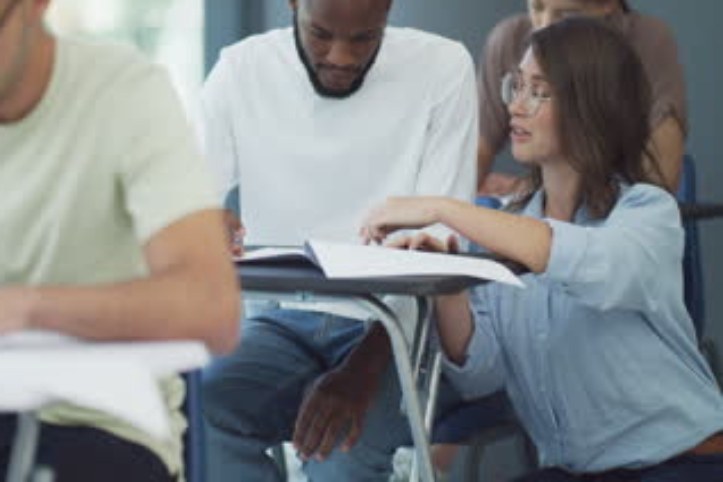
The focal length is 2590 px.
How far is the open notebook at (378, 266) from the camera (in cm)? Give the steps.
Opposite edges: (235, 257), (522, 282)
Actual size: about 35.4 cm
Size in pixels = sqrt((522 - 235)^2 + (282 - 257)^2) = 288 px
Depth = focal length * actual size / size in pixels = 2590 * 35.4 / 288 = 318.4 cm
